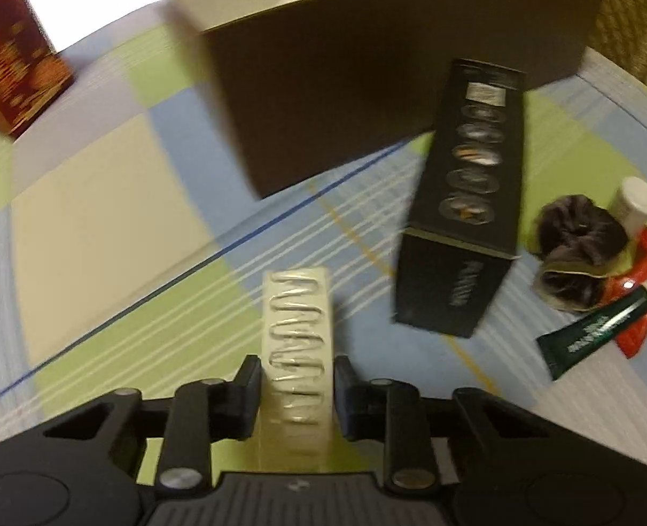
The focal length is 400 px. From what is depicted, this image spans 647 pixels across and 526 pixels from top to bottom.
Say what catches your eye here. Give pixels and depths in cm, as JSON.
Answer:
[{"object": "white clip", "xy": [298, 338], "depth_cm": 14.1}, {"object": "black carton", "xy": [467, 208], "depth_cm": 14.0}]

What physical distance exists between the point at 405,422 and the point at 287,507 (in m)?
0.035

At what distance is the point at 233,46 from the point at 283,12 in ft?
0.088

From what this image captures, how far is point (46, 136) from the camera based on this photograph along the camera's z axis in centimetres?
31.0

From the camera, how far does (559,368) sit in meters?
0.175

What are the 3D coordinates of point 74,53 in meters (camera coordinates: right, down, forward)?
(-0.324, -0.280, 0.397)

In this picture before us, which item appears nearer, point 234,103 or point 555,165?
point 234,103

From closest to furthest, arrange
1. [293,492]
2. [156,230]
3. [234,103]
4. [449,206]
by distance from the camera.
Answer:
[293,492]
[449,206]
[234,103]
[156,230]

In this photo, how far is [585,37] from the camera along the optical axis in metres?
0.257

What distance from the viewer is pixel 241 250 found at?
0.231 metres

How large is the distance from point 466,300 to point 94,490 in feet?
0.495

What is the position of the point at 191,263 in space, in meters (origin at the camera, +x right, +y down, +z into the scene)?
(-0.079, 0.000, 0.229)

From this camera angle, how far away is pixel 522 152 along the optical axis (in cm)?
15.4

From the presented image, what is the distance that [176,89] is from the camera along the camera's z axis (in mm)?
318

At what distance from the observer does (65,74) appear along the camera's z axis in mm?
338

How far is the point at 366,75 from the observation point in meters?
0.201

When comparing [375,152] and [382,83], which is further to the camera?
[375,152]

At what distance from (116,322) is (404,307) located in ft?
0.535
